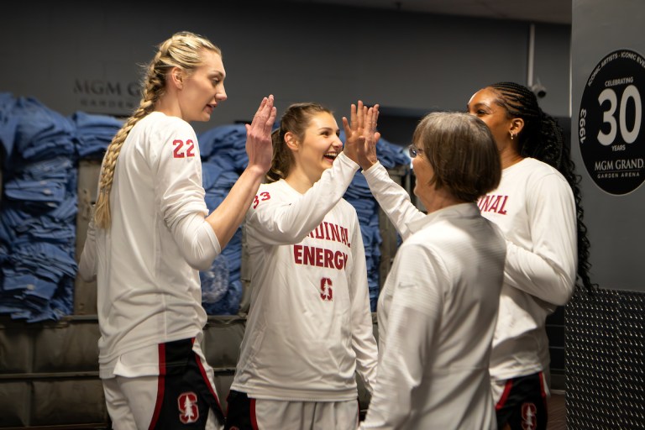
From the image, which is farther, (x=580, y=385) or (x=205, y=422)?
(x=580, y=385)

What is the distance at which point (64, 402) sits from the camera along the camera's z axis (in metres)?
4.34

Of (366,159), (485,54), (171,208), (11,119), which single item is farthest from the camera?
(485,54)

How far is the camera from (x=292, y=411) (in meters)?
2.51

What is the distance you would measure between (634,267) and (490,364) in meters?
1.14

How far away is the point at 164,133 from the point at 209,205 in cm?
244

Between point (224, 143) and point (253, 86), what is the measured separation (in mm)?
3022

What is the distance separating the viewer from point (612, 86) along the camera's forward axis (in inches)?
120

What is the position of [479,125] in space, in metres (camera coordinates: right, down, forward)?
(0.35, -0.20, 1.65)

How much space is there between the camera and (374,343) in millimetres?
2768

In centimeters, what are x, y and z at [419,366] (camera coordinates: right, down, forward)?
(19, 30, 148)

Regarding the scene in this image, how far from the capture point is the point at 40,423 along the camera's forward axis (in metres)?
4.32

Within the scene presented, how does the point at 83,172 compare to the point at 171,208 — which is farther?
the point at 83,172

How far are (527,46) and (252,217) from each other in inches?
261

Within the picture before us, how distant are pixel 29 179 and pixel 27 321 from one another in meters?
0.82

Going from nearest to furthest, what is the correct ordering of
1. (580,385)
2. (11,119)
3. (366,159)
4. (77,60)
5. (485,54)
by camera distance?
(366,159), (580,385), (11,119), (77,60), (485,54)

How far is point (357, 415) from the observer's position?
2.64 metres

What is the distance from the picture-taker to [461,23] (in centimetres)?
827

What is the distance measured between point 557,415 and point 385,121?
13.0 ft

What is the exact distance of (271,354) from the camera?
2527 mm

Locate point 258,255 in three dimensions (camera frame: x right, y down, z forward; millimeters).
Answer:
(-230, 146, 2650)

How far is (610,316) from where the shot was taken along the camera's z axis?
9.82 ft

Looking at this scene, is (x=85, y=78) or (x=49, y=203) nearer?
(x=49, y=203)
